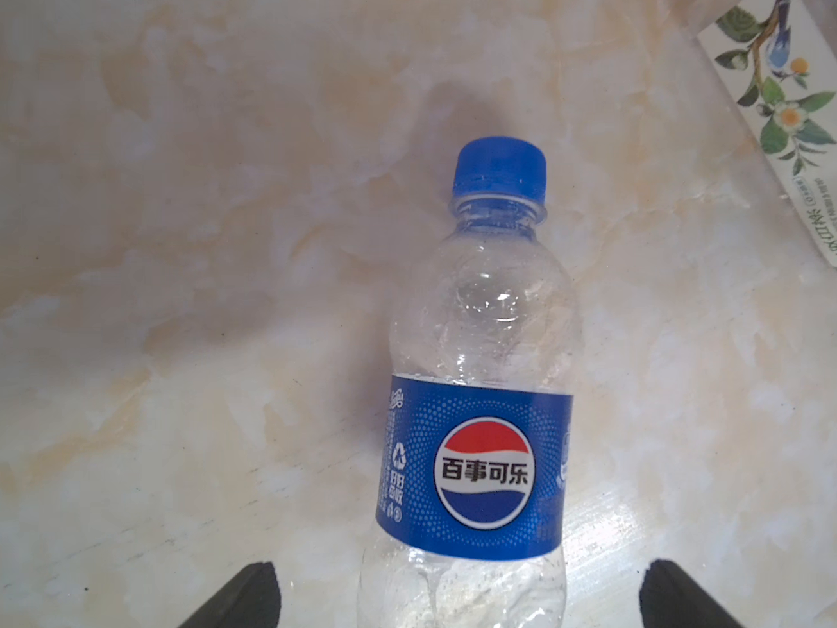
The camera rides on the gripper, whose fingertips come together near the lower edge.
distance left right from fingers to the bottle near (490, 466)?
Answer:
1.0 centimetres to the right
How much does the wrist need to advance for the fingertips to be even with the bottle near (490, 466)?
[A] 5.8 centimetres
[B] 2.7 centimetres
Answer:
B
